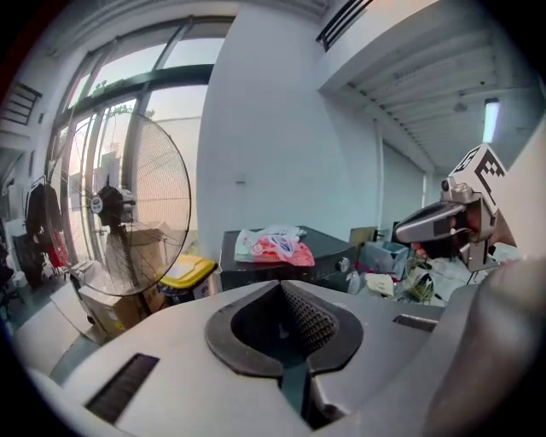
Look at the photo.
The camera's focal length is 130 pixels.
What is the distance between the camera and the point at 261,209?
A) 98.4 in B) 45.0 in
B
For the point at 203,117 and the point at 247,245, whose distance to the camera is larger?
A) the point at 203,117 B) the point at 247,245
A
Find the distance between the point at 162,210 and the camera.
A) 21.6 in B) 31.0 in C) 44.6 in D) 63.9 in
C
please estimate depth for the point at 329,234
A) 112.9 in B) 56.4 in
B
Give me the range from the camera to the point at 231,146.
A) 64.5 in B) 38.3 in
B
Is distance camera to the point at 339,124 smaller than 100 in?
A) Yes B) No
A
Q: distance between the point at 261,209 and the point at 162,210?
A) 43.2 in B) 74.9 in C) 24.9 in
A
